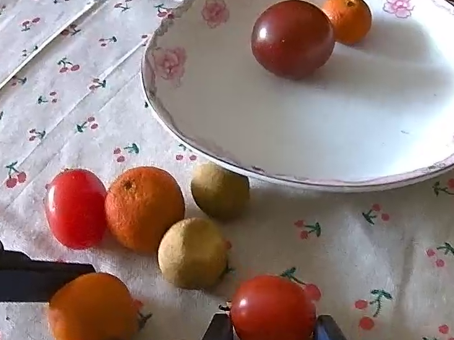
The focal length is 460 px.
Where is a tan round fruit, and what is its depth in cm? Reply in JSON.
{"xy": [194, 246], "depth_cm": 16.7}
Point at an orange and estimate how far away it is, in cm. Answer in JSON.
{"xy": [145, 201], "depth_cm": 17.4}
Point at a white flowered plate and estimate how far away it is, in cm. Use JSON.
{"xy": [400, 107], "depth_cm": 22.7}
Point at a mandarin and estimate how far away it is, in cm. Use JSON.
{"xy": [349, 12], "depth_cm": 23.9}
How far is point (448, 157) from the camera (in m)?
0.173
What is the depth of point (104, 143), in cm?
22.6
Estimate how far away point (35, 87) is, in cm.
25.0
